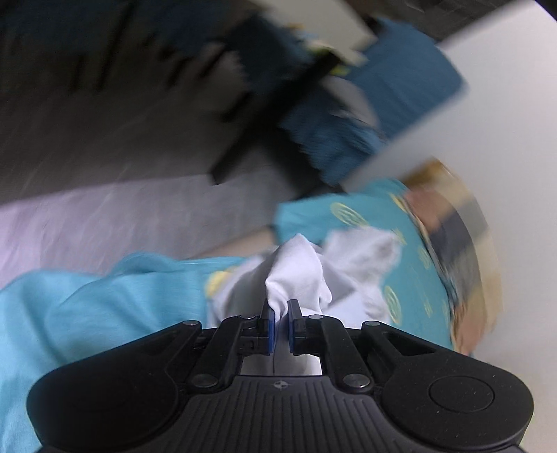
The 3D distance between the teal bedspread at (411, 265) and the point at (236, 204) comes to 601 mm.
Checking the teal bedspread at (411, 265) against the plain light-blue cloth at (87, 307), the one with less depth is the plain light-blue cloth.
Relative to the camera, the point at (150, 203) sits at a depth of 678 mm.
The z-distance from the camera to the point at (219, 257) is 276 mm.
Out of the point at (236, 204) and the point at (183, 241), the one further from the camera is the point at (236, 204).
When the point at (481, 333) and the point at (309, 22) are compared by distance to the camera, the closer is the point at (309, 22).
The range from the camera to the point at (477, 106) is 806 mm.
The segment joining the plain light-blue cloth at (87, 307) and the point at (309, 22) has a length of 514 mm.
